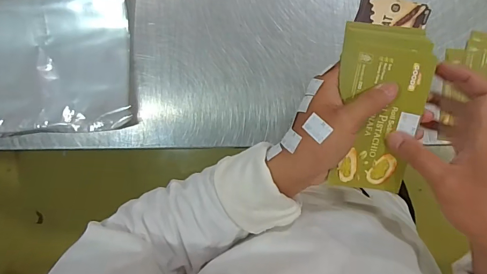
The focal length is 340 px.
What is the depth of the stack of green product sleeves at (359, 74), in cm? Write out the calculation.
Opposite edges: (392, 27), (373, 189)
True span ≈ 14.9 cm
Apparent span = sqrt((392 - 373)^2 + (189 - 27)^2) = 163 px
Distance = focal length * true span / apparent span = 340 * 14.9 / 163 = 31.1 cm
